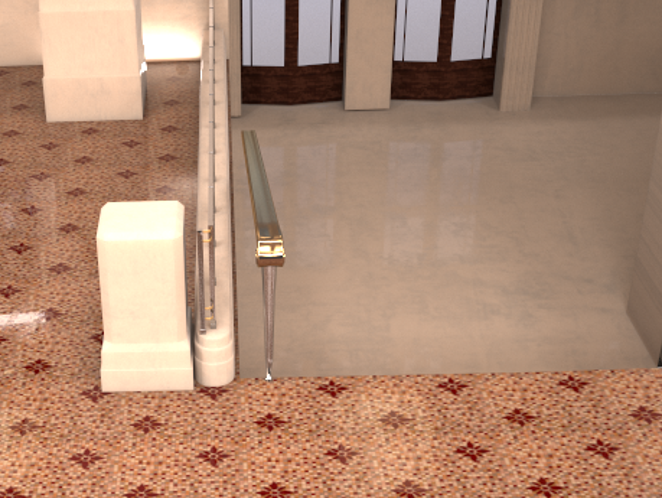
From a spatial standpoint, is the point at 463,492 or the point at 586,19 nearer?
the point at 463,492

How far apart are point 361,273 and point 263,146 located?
3.82 m

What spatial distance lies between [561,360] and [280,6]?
753 centimetres

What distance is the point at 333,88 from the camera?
18352 millimetres

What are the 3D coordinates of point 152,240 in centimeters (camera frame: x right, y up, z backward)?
(-80, 4, -569)

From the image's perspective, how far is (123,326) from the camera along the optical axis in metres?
5.87

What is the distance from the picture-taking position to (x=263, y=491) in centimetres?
532

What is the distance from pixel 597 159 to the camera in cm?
1666

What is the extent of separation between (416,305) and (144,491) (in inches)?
316

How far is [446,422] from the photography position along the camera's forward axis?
5838 millimetres

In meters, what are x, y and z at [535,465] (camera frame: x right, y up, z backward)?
(0.88, -0.94, -5.55)

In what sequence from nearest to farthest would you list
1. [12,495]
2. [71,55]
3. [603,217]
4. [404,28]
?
1. [12,495]
2. [71,55]
3. [603,217]
4. [404,28]

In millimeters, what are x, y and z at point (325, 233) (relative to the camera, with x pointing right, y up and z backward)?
(-74, 169, -14647)

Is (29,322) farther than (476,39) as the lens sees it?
No

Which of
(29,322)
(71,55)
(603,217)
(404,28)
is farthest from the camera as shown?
(404,28)

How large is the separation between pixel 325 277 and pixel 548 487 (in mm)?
8329

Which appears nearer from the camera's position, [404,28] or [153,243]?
[153,243]

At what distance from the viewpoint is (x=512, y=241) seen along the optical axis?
47.6 feet

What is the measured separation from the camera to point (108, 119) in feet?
30.5

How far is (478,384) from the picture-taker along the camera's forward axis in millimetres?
6134

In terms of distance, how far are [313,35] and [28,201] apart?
1042cm

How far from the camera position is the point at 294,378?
6.14 meters

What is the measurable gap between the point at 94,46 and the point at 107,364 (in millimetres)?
3740
